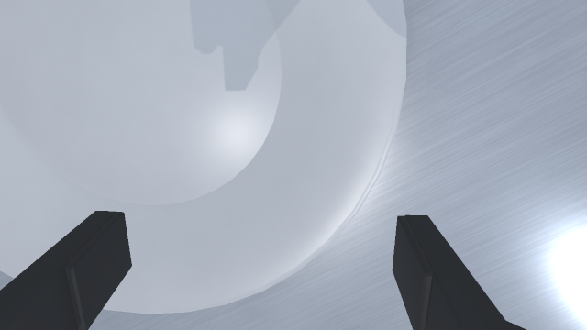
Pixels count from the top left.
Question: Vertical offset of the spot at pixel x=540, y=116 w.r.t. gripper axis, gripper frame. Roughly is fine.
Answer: up by 0.01 m

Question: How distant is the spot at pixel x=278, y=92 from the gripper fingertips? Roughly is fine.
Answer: 0.09 m

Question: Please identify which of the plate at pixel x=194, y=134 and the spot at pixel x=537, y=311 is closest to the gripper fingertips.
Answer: the plate

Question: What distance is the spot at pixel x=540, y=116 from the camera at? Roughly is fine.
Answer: 0.18 m

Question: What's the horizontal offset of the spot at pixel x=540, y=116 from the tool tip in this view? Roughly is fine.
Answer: right by 0.11 m

